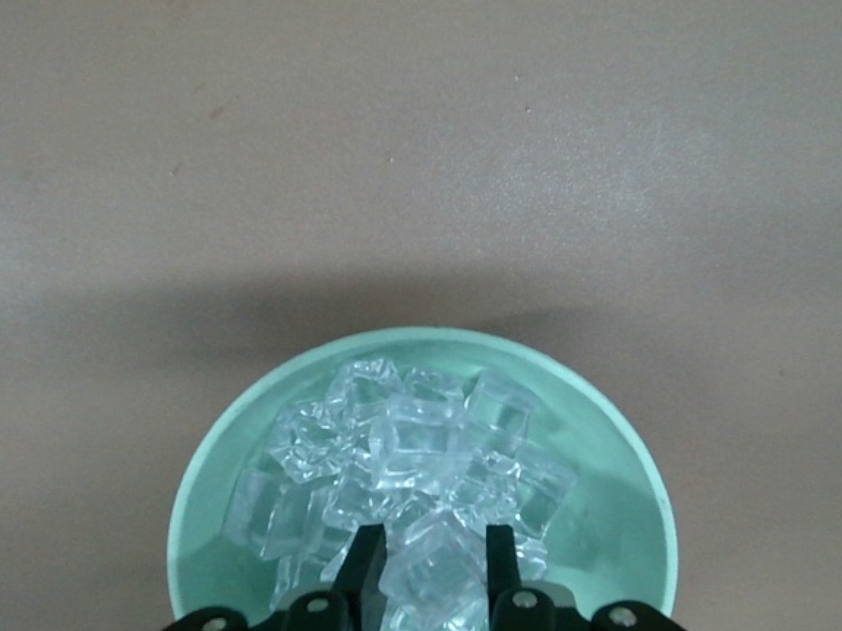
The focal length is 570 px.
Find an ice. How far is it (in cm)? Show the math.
Location: (545, 480)
Endpoints: (516, 518), (553, 456)
Span in pixels = sqrt((553 - 516)^2 + (518 - 456)^2) = 72 px
Physical span ≈ 2.3 cm
Depth = focal length * physical span / span in pixels = 570 * 2.3 / 72 = 18.2 cm
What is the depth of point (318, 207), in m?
0.18
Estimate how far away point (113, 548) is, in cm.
20.4
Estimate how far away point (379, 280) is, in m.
0.19
